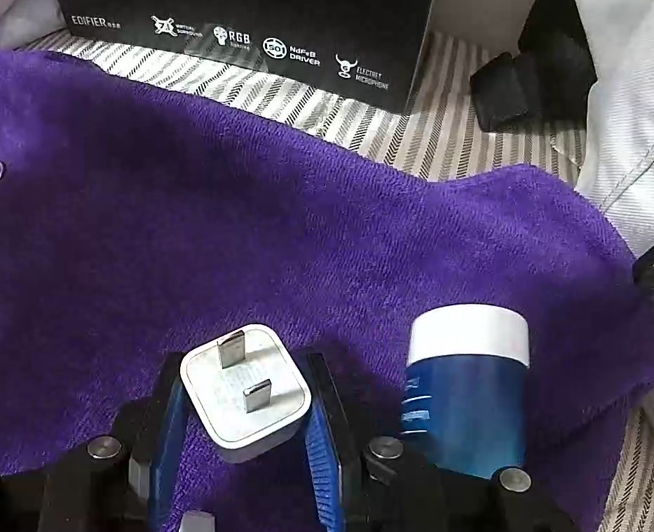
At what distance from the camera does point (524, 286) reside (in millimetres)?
120

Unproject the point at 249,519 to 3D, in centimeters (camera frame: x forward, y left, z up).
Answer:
(10.6, 1.9, -7.2)

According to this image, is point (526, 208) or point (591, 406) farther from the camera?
point (526, 208)

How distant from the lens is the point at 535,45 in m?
0.190

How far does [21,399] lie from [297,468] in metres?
0.093

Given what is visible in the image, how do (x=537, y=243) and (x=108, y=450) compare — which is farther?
(x=537, y=243)

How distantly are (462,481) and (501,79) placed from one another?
185 millimetres

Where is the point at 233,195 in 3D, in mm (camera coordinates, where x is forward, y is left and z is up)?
(143, 32, 24)

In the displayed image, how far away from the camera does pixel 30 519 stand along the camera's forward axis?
56 mm

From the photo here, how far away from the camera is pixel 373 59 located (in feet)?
0.559

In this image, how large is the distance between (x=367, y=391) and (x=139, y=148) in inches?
4.59

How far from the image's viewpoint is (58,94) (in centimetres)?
14.3

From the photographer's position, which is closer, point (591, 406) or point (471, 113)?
point (591, 406)

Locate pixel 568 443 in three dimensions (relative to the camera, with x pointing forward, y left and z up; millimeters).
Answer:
(106, -73, -51)

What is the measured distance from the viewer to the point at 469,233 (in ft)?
0.402

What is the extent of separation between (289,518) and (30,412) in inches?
3.51

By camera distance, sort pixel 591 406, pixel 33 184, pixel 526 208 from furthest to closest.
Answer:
pixel 33 184 → pixel 526 208 → pixel 591 406

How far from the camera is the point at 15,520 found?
0.178 feet

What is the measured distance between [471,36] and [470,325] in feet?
0.680

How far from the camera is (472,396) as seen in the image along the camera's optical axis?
97 millimetres

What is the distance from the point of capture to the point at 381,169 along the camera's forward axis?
0.127 metres

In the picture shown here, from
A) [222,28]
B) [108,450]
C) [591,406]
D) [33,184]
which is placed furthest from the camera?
[222,28]

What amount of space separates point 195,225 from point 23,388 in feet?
0.276
